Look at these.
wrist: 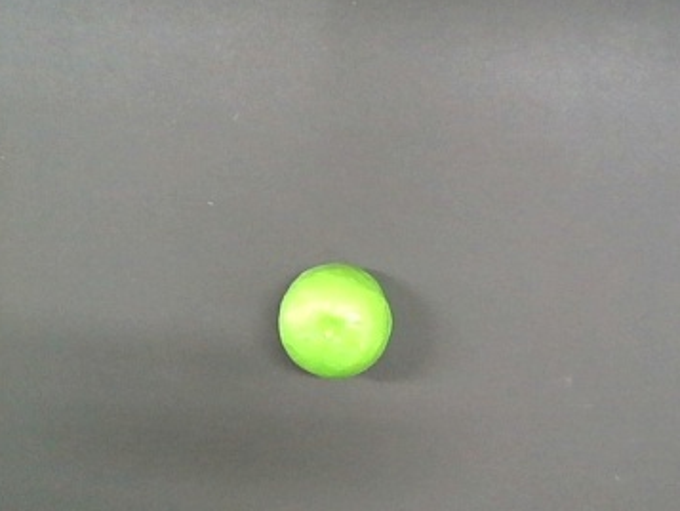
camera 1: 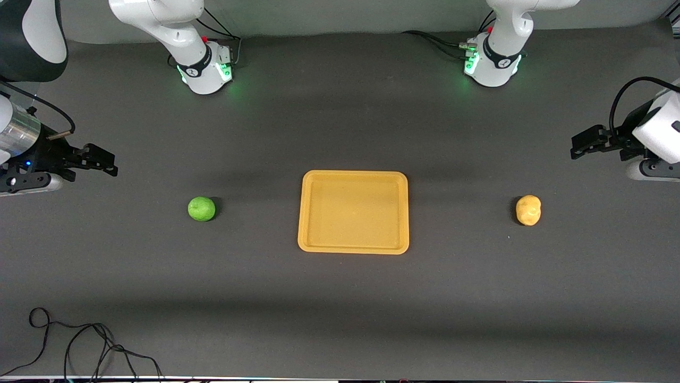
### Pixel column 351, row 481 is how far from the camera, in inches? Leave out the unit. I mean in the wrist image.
22.2

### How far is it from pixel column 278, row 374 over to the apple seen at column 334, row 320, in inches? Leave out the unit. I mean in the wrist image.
4.1

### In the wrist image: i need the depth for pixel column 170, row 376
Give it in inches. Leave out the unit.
22.5

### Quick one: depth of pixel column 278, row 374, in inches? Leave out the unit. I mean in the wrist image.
22.0

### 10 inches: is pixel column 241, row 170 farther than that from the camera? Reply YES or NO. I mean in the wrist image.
YES

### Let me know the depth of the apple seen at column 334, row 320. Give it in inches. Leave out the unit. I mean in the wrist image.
18.8

